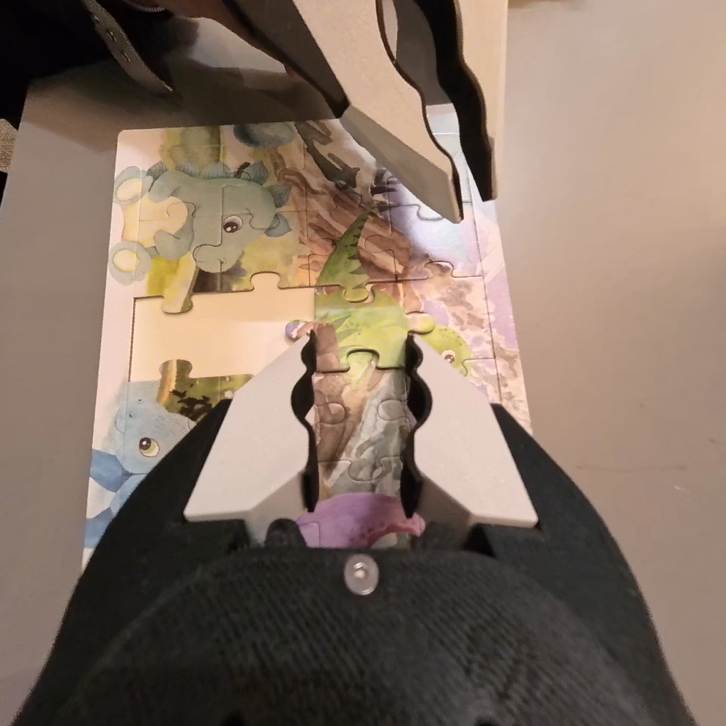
point [32, 160] depth estimate: 17.9 cm.
greater camera distance (point [75, 236], point [27, 596]): Point [75, 236].
viewer distance to point [717, 371]: 15.7 cm.
point [343, 200] camera distance: 17.4 cm.
point [690, 599] depth from viewpoint: 13.9 cm.
distance camera to point [360, 408]: 15.4 cm.
